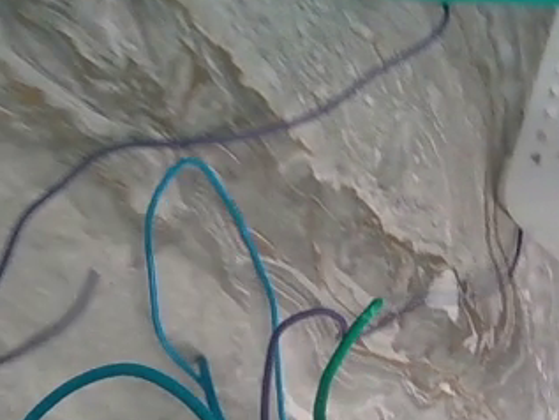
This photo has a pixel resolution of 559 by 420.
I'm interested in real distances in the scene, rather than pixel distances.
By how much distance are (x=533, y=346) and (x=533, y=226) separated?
0.205 feet

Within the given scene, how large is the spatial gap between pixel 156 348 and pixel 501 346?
167 mm

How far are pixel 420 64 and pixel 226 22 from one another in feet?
0.285

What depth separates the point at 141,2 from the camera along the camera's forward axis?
0.188 m

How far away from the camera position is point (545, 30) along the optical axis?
31.1 centimetres

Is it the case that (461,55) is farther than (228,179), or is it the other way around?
(461,55)

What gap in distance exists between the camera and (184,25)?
0.197 meters

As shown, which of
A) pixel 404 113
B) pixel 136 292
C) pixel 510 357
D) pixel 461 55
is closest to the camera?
pixel 136 292

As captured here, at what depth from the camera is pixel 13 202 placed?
0.541 ft

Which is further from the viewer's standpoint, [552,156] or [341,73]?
[552,156]

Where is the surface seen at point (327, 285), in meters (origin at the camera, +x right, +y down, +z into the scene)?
(0.016, 0.025, 0.231)

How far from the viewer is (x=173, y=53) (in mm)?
195

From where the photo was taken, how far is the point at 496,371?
0.293m

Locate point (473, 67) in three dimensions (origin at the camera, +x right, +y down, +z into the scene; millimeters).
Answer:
(76, -55, 282)

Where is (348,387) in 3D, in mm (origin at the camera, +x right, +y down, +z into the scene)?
(24, 61, 237)

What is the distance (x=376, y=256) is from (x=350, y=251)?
0.013 meters

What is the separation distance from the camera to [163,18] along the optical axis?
0.632 feet

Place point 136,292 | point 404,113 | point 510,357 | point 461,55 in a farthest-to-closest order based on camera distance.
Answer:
point 510,357
point 461,55
point 404,113
point 136,292

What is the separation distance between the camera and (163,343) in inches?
7.53

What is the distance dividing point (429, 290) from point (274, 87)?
0.334 feet

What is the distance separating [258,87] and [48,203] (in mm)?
76

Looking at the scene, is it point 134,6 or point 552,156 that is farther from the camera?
point 552,156

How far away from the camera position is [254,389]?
212 mm
